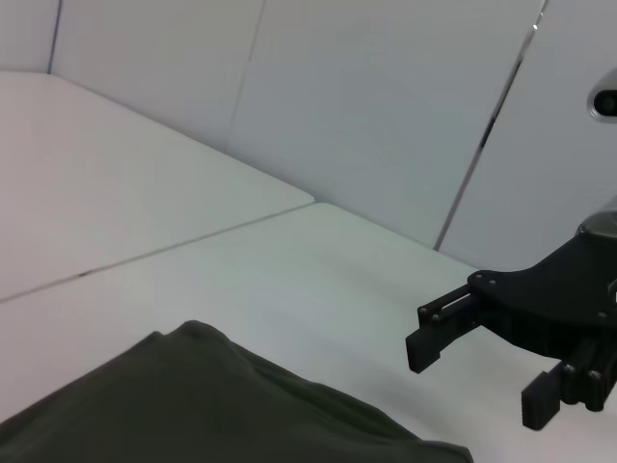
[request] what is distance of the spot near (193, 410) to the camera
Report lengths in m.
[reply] 0.36 m.
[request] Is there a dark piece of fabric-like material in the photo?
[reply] Yes, there is.
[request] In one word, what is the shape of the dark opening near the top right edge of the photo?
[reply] Round
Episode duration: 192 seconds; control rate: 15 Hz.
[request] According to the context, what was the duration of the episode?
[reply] 192 seconds
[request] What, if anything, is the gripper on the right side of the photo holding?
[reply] Nothing.
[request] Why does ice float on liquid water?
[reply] Ice floats because it is less dense than liquid water.
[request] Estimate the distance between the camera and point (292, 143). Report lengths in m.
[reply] 0.90 m.
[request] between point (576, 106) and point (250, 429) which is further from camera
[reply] Point (576, 106).
